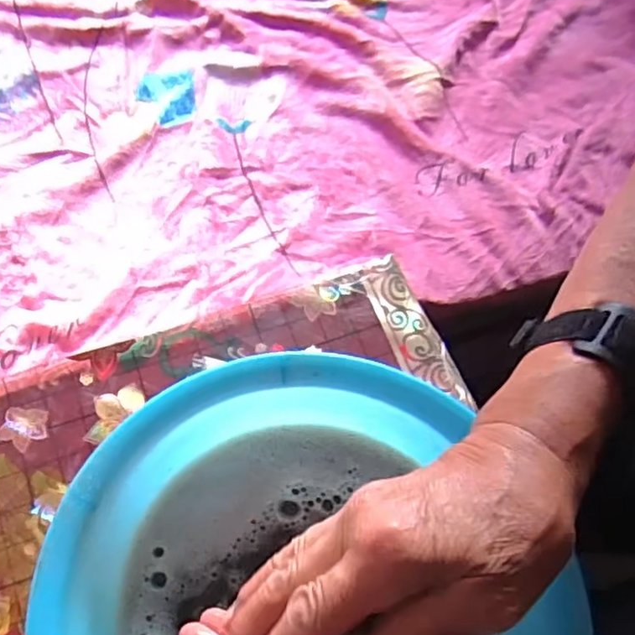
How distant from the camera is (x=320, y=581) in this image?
268 mm

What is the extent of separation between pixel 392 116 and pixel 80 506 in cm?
52.7

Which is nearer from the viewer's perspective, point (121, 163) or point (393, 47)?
point (121, 163)

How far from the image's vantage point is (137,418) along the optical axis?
358 mm

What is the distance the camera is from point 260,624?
28.0 cm

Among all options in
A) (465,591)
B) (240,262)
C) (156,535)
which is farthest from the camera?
(240,262)

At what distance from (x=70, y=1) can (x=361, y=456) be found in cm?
64.8

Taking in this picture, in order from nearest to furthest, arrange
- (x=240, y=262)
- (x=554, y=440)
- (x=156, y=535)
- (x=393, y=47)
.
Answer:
(x=554, y=440)
(x=156, y=535)
(x=240, y=262)
(x=393, y=47)

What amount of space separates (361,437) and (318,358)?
81 mm

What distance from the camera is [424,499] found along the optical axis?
27.5 centimetres

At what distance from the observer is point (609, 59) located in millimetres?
776

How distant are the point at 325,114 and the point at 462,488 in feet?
1.693

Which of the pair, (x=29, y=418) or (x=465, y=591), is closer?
(x=465, y=591)

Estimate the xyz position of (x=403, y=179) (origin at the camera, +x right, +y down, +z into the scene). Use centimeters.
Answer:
(8.6, -13.8, 67.0)

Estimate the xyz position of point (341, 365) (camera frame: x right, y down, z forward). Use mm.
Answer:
(14, 32, 389)

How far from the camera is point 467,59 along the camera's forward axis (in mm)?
758

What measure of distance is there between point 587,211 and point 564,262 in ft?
0.218

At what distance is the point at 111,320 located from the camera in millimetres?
560

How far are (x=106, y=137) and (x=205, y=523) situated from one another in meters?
0.454

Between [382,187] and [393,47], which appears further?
[393,47]

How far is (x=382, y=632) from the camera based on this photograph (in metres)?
0.260

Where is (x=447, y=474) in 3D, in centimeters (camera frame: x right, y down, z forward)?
(5.9, 7.5, 28.8)

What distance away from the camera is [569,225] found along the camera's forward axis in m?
0.668
